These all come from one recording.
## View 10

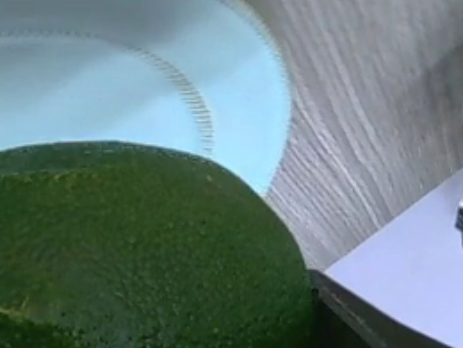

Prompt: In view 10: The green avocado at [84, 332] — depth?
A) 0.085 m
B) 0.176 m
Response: A)

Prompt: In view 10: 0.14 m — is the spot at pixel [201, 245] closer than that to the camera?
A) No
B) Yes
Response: B)

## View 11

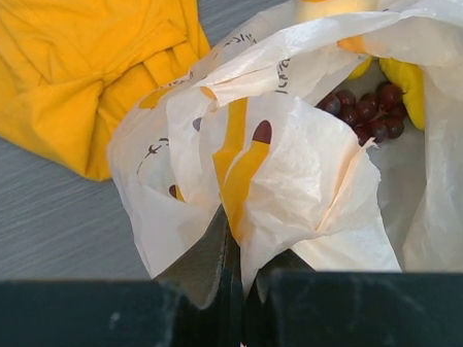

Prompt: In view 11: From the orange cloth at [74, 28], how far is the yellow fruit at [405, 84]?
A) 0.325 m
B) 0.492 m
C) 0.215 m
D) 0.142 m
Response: A)

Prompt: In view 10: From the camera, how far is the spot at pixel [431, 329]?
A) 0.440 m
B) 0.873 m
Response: A)

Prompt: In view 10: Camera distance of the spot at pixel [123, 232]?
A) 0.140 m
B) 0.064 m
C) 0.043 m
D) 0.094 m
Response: D)

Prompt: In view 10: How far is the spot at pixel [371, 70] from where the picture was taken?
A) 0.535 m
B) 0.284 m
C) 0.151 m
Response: B)

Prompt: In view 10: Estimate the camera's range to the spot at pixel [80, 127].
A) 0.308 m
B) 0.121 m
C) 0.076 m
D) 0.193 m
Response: D)

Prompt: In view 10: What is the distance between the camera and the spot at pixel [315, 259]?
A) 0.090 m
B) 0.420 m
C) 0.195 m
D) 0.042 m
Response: B)

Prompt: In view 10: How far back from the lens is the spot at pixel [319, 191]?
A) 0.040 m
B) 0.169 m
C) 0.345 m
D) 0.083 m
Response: C)

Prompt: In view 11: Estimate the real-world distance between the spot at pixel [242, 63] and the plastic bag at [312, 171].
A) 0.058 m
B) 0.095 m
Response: B)

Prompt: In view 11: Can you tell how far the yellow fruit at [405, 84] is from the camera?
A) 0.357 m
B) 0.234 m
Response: A)

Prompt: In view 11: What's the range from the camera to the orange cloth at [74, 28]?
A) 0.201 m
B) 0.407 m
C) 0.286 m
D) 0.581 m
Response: B)

